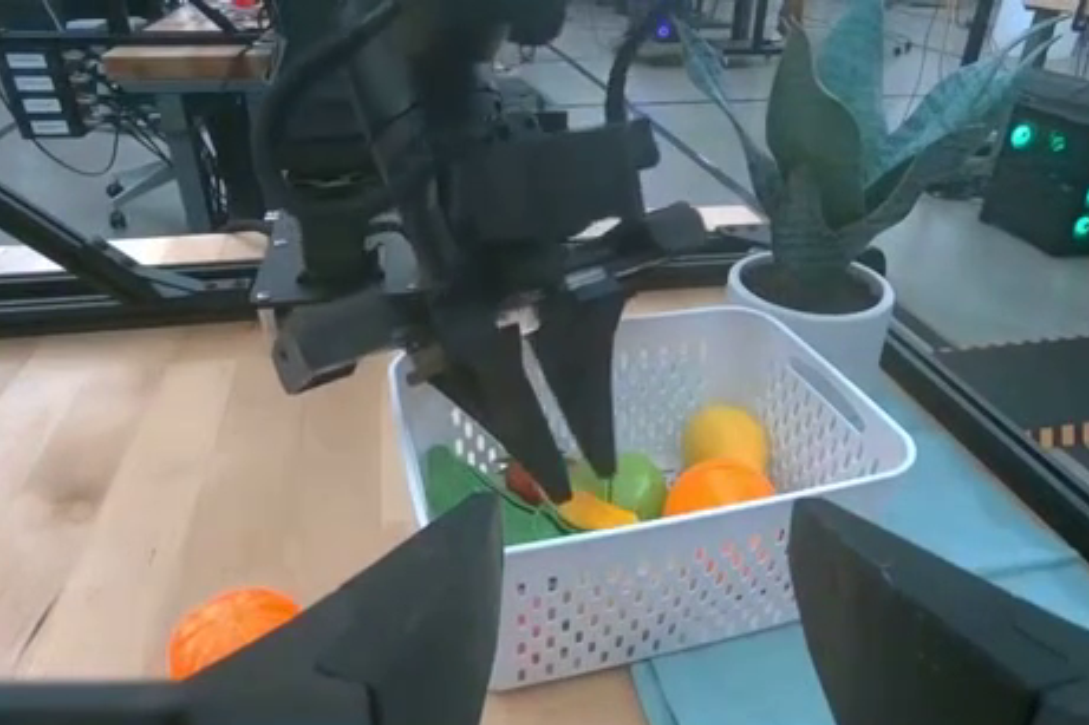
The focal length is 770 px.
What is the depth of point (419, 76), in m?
0.27
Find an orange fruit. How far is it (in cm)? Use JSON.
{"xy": [227, 624], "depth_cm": 28.6}
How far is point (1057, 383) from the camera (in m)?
2.07
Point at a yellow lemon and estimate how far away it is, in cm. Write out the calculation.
Location: (726, 435)
Edges: (683, 434), (766, 440)
Apparent size = sqrt((766 - 683)**2 + (440 - 434)**2) = 83 px
True size ~ 4.1 cm
Depth = focal length * true size / apparent size = 770 * 4.1 / 83 = 38.0 cm
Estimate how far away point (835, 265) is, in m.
0.44
